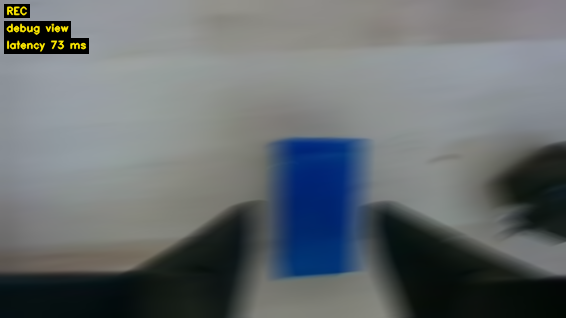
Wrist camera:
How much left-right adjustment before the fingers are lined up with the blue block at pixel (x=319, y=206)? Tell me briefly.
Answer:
Approximately 3 mm right.
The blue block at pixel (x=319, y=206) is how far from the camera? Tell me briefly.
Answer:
Around 112 mm.
